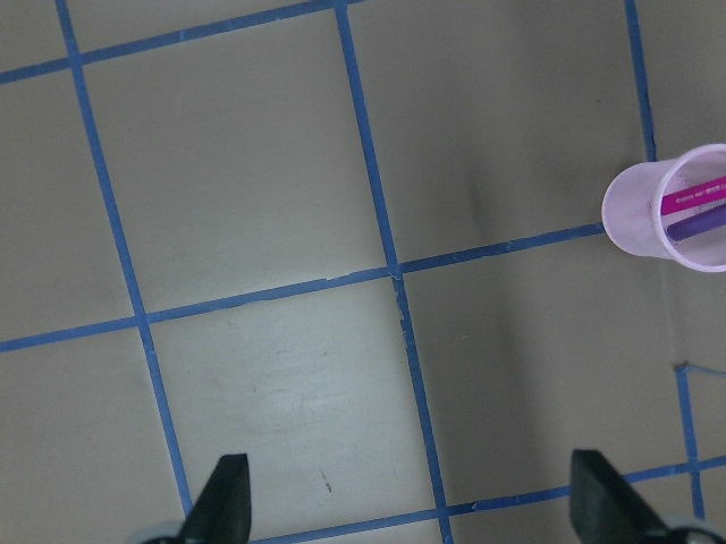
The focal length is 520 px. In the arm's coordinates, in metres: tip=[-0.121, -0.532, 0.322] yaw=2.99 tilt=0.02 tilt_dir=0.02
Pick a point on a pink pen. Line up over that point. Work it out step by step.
Pink pen: at (672, 201)
Where the gripper would land: (387, 297)
Offset right in the image ≈ 0.226 m
Offset up in the image ≈ 0.083 m
Image right, in the arm's axes = (cos(yaw), sin(yaw)) = (cos(2.99), sin(2.99)) = (-0.989, 0.151)
Image up, in the arm's axes = (-sin(yaw), cos(yaw)) = (-0.151, -0.989)
Move = offset right · image right + offset up · image up = 0.226 · (-0.989, 0.151) + 0.083 · (-0.151, -0.989) = (-0.236, -0.048) m
Target = tip + move = (-0.121, -0.532) + (-0.236, -0.048) = (-0.357, -0.580) m
Length of the move = √((-0.236)² + (-0.048)²) = 0.241 m
Lined up before moving (within 0.02 m)? 0.241 ≥ 0.02, so no
